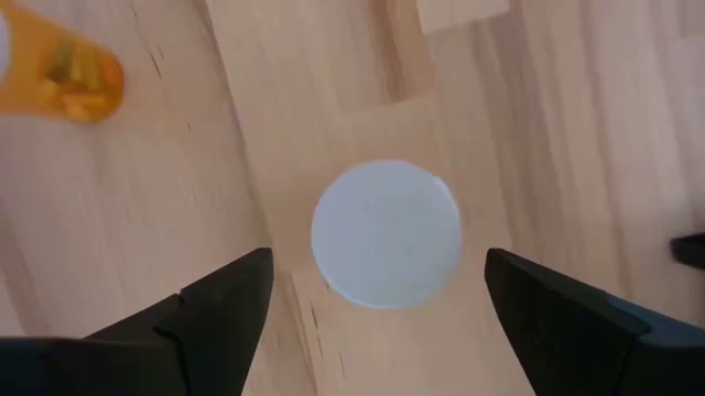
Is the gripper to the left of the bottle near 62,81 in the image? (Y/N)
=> N
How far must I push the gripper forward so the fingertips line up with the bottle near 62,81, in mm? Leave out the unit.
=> 51
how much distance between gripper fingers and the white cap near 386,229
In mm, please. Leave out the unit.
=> 11
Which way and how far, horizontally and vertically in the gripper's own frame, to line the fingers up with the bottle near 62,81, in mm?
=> left: 125, up: 51
